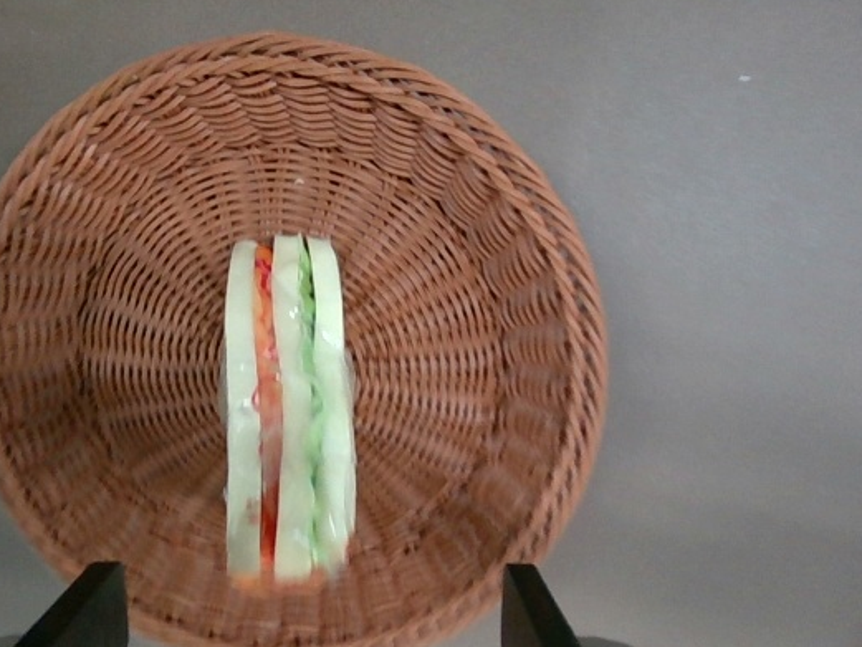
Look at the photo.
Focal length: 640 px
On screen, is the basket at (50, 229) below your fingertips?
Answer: No.
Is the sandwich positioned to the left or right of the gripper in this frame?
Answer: Left, judging by the image.
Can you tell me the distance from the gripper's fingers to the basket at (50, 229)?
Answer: My estimate: 21.6 cm.
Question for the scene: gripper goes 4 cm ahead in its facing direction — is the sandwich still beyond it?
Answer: Yes.
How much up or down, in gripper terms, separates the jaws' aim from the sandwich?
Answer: Moving 2.4 cm up aligns it.
